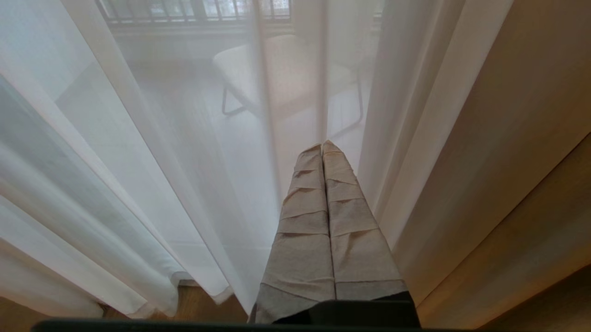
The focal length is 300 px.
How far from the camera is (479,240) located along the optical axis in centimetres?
49.1

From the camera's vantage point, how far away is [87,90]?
0.47 meters

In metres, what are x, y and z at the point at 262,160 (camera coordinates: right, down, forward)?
(-0.066, -0.012, 0.565)

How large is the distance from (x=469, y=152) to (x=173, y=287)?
42.46 inches

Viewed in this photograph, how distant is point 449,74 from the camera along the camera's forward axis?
1.185 feet

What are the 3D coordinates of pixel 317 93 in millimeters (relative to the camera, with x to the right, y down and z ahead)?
(29, -108, 441)

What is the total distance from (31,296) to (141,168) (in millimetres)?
776

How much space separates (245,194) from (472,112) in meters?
0.44

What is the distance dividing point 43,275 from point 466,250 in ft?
3.81

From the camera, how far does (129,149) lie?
574mm

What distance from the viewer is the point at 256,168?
582mm

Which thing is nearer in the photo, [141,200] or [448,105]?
[448,105]

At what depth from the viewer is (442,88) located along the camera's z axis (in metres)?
0.38

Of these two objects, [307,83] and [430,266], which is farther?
[430,266]

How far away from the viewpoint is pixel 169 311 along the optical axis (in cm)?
106.3

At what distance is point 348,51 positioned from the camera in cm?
38.2
